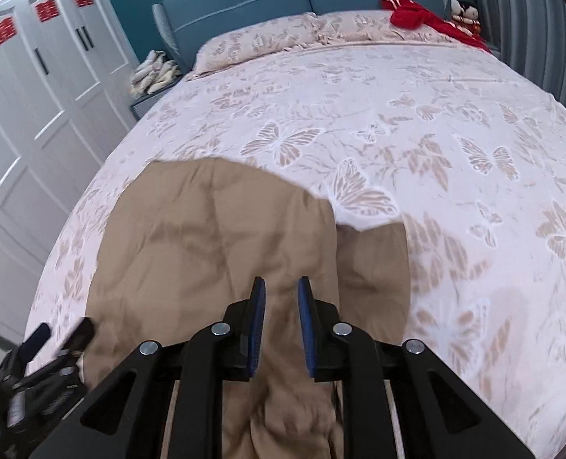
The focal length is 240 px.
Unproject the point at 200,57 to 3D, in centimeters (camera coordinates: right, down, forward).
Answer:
(-42.4, -88.7, 94.8)

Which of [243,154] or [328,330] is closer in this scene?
[328,330]

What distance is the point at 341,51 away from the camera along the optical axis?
74.9 centimetres

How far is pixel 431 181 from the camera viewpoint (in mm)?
280

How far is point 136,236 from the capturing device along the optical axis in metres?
0.179

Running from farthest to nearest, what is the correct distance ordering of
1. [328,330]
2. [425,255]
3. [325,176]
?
1. [325,176]
2. [425,255]
3. [328,330]

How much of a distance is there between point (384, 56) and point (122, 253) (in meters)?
0.959

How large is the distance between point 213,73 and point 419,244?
1178mm

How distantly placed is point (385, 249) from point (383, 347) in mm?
148

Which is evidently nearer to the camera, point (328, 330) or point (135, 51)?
point (328, 330)

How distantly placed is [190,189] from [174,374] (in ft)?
0.487

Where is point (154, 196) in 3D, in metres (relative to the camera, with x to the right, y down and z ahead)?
(-0.115, -0.029, 0.192)

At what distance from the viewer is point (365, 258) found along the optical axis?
0.670ft

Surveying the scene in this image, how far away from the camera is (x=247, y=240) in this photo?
0.163 meters

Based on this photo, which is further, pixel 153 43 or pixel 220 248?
pixel 153 43

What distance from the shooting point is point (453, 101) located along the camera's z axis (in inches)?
15.40

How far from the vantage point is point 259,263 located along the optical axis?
6.26 inches

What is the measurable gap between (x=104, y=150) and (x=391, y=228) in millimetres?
1670

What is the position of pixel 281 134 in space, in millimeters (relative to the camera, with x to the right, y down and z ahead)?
(-3, -183, 435)

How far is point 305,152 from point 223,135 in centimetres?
22.4

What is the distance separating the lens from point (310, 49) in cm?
82.0

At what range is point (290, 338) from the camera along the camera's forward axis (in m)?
0.134

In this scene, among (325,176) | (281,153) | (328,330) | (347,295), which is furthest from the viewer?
(281,153)
